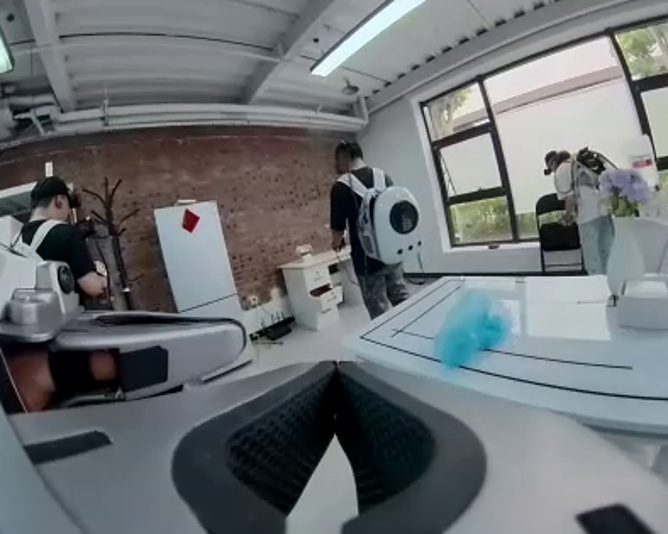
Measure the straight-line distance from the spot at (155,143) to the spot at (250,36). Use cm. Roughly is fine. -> approx. 146 centimeters
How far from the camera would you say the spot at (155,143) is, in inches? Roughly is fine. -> approx. 87 inches
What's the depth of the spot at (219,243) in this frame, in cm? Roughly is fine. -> approx. 213 centimeters
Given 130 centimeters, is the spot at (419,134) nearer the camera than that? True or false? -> false
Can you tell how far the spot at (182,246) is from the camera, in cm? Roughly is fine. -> approx. 193 centimeters
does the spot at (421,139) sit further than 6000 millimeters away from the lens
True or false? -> false
